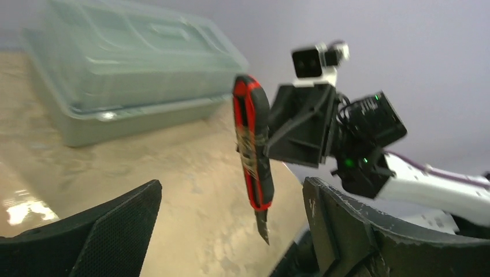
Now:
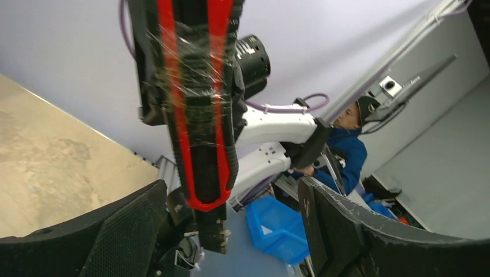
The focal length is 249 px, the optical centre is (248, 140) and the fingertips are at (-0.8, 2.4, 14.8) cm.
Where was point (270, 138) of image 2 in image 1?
[432, 203]
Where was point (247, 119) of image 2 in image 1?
[397, 172]
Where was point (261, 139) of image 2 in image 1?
[418, 200]
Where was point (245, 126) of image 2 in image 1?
[392, 177]
